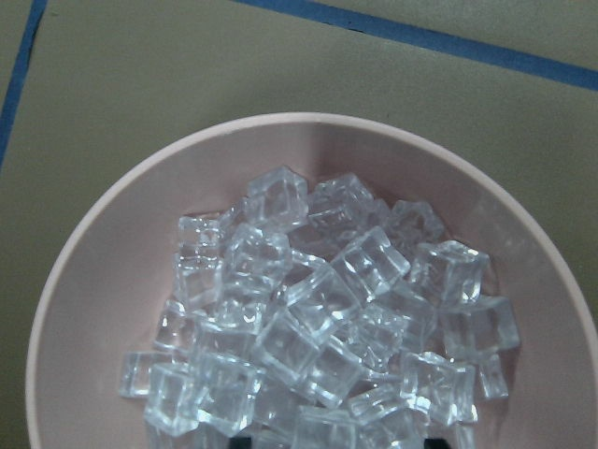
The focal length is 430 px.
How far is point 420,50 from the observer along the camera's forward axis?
0.237 meters

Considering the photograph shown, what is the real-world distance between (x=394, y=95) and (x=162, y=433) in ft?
0.670

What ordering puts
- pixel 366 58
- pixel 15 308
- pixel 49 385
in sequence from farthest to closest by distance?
pixel 15 308 > pixel 366 58 > pixel 49 385

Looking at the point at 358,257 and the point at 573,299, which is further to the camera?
the point at 358,257

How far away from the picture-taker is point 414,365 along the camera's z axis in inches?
7.26

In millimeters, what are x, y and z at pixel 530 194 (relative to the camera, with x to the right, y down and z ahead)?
(123, -16, 231)

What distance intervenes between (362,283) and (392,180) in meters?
0.046

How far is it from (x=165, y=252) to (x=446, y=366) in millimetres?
136

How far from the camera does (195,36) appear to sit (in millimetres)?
252

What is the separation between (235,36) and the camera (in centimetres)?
24.9

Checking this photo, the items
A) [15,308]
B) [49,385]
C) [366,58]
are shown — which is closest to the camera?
[49,385]

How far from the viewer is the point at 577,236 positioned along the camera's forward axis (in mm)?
229

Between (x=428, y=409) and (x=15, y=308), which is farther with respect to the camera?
(x=15, y=308)

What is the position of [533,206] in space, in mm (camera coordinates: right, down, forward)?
(125, -9, 231)

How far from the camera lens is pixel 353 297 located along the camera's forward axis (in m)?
0.186

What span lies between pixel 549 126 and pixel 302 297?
6.37 inches

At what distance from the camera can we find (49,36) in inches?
10.35

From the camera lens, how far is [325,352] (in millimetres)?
185

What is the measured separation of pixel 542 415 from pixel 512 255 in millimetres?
63

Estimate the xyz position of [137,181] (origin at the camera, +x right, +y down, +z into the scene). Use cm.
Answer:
(-5.9, -1.5, 15.7)

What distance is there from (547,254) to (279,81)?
168mm

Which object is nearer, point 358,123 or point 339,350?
point 358,123

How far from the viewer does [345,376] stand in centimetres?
18.6
